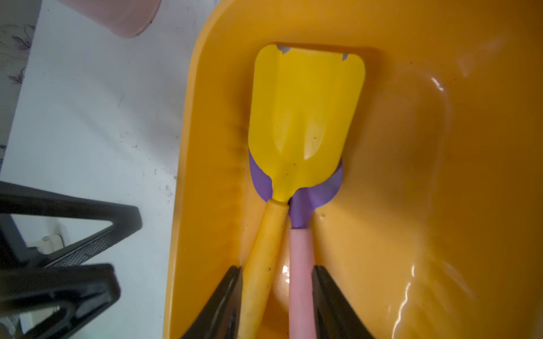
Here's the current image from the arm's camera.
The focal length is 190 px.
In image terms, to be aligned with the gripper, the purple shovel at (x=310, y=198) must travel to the left.
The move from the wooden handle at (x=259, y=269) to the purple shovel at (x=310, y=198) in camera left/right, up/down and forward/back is 0.04 m to the right, 0.05 m up and 0.01 m forward.
